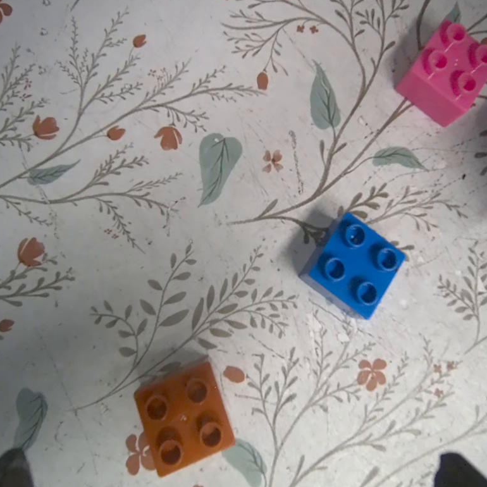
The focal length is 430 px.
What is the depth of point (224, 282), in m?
0.192
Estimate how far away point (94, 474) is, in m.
0.176
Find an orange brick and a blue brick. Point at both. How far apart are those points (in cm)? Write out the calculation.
Orange brick: pixel (188, 432), depth: about 16.3 cm
Blue brick: pixel (353, 267), depth: about 17.9 cm
Gap in the image plane: about 8.9 cm
Depth gap = 17.9 - 16.3 = 1.6 cm
Distance = sqrt(gap in the image plane^2 + depth gap^2) = sqrt(8.9^2 + 1.6^2) = 9.0 cm
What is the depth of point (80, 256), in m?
0.187
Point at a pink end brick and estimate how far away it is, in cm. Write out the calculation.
Pixel: (441, 85)
Edge pixels: (421, 54), (477, 94)
Size in the image = sqrt((477 - 421)^2 + (94 - 54)^2) = 69 px
Actual size: about 3.0 cm
Depth = focal length * actual size / size in the image = 430 * 3.0 / 69 = 18.7 cm
